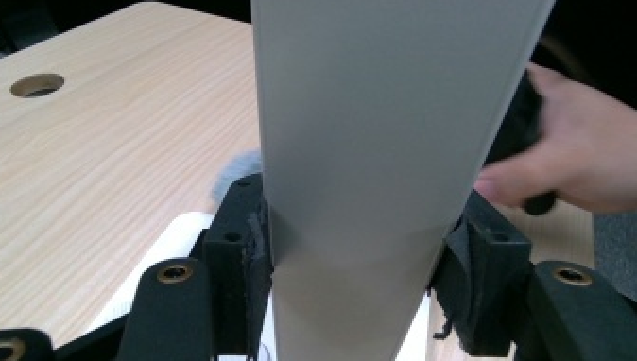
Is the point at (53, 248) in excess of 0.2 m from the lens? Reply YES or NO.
YES
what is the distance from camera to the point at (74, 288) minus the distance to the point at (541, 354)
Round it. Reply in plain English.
Looks like 0.17 m.
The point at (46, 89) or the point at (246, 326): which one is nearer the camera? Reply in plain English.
Looks like the point at (246, 326).
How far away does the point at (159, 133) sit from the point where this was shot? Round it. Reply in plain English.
Roughly 0.36 m.
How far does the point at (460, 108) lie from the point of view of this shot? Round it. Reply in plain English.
Maybe 0.07 m.
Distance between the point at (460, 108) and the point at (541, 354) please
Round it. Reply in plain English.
Roughly 0.04 m.
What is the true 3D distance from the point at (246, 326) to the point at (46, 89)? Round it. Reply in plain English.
Best guess: 0.44 m.
